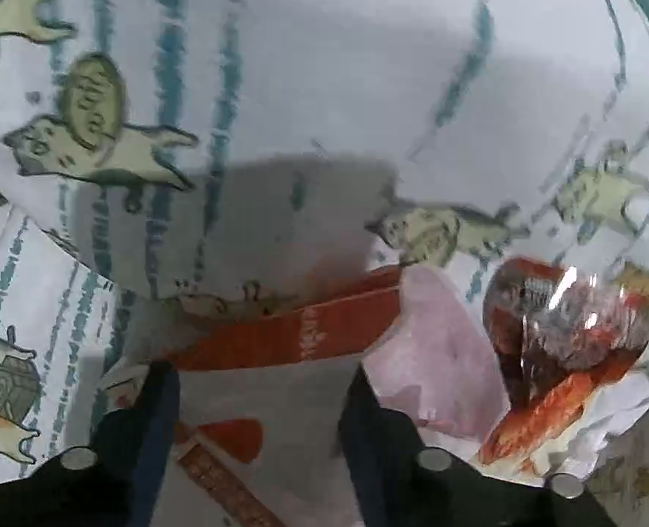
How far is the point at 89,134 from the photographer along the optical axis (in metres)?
0.10

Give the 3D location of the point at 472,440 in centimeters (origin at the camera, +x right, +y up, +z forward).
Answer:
(4.6, -5.2, 12.5)

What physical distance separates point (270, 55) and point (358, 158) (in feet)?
0.11

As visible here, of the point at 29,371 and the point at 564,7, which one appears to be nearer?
the point at 564,7

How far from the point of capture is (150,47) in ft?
0.26

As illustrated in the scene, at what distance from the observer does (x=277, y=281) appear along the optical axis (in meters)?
0.14

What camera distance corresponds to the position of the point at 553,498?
6.9 cm

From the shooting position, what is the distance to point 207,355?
0.13 metres

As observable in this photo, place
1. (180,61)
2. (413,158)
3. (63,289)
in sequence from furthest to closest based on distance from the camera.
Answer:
1. (63,289)
2. (413,158)
3. (180,61)

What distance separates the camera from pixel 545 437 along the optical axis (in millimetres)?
154

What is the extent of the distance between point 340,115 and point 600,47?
7.0 cm

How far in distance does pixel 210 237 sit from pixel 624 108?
12.3 centimetres

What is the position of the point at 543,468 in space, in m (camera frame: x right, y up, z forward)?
(0.101, -0.090, 0.172)

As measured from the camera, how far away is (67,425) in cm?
15.8

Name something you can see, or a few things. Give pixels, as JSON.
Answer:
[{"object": "pink wrapper", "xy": [436, 355]}, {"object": "crinkled red clear wrapper", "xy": [567, 327]}]

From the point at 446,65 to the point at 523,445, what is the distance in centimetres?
13.9

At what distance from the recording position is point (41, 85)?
0.08m

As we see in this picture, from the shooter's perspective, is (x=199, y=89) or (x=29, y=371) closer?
(x=199, y=89)
